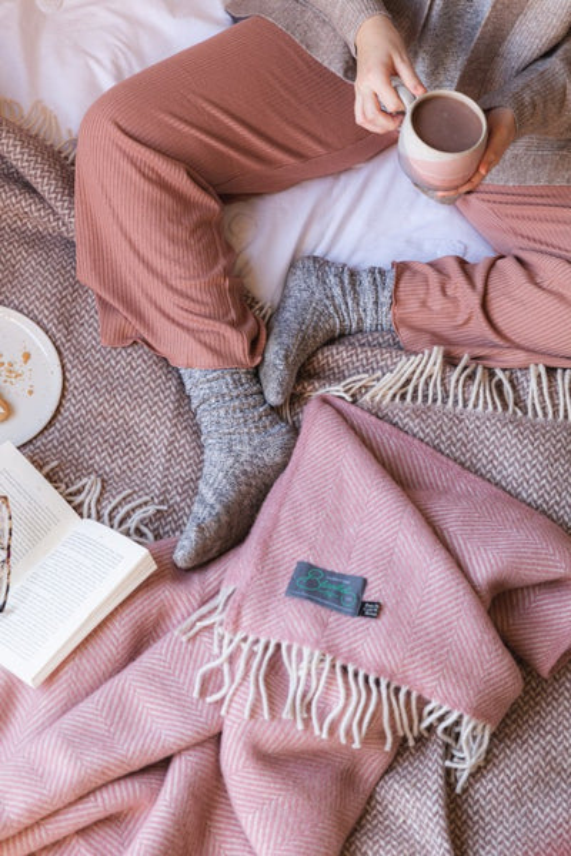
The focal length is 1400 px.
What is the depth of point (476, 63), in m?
1.579
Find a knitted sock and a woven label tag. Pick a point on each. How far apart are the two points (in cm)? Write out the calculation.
Knitted sock: pixel (230, 460), depth ≈ 159.1 cm
Woven label tag: pixel (327, 588), depth ≈ 146.9 cm
Offset across the image ≈ 16.9 cm
Depth offset = 159.1 − 146.9 = 12.2 cm
Total distance = √(offset across the image² + depth offset²) = √(16.9² + 12.2²) = 20.8 cm
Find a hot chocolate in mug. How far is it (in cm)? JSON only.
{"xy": [440, 139], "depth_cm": 133.0}
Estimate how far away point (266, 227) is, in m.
1.739
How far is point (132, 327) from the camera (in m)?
1.659
